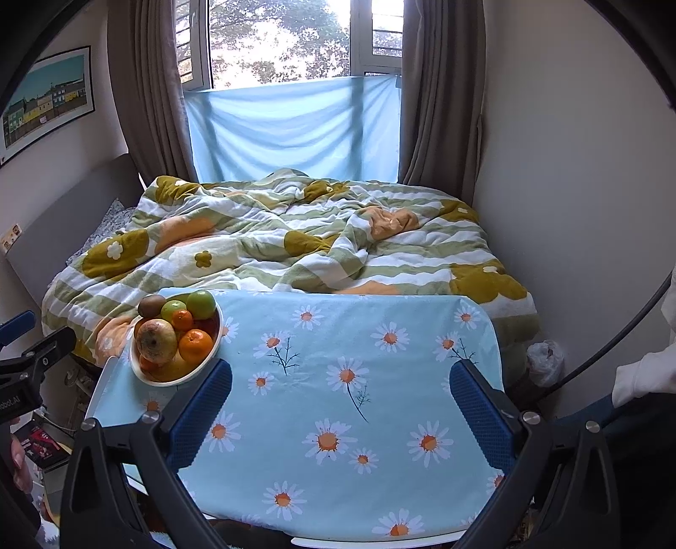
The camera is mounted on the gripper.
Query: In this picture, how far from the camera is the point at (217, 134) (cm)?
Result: Roughly 129.6 centimeters.
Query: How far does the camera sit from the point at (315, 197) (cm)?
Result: Roughly 117.2 centimeters.
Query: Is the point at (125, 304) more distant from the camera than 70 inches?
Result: No.
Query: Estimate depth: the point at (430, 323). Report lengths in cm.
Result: Roughly 43.4 centimeters.
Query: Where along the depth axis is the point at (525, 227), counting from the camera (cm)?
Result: Roughly 81.8 centimeters.
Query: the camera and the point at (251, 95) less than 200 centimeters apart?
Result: Yes.
